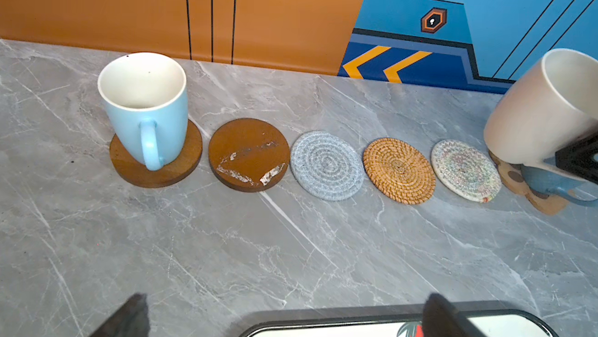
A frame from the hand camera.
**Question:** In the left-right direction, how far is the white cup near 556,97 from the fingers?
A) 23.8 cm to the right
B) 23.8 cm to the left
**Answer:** A)

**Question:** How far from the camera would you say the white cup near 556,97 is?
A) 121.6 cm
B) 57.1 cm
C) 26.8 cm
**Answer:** C)

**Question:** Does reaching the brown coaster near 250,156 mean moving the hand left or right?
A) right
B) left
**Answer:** B)

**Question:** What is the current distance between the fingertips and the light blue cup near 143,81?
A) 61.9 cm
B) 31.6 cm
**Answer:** B)

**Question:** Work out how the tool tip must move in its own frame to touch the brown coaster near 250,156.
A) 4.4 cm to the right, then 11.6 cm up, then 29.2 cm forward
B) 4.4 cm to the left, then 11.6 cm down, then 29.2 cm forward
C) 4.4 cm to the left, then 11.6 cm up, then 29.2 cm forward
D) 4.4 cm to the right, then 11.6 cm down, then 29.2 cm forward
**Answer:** B)

